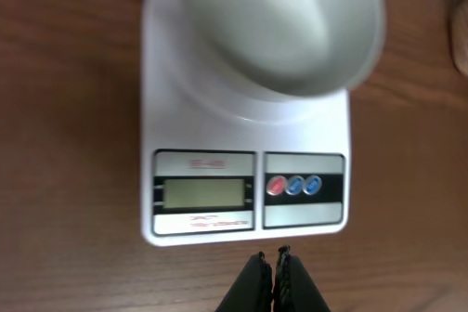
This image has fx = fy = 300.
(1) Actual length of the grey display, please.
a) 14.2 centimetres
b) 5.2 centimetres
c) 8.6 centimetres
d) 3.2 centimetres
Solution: b) 5.2 centimetres
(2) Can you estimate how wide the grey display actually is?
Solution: 1.8 centimetres
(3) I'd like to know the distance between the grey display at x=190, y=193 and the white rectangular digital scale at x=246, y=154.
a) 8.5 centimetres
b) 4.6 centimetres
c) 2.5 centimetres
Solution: b) 4.6 centimetres
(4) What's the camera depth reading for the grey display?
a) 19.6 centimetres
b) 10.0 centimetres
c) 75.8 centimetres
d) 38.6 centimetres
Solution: a) 19.6 centimetres
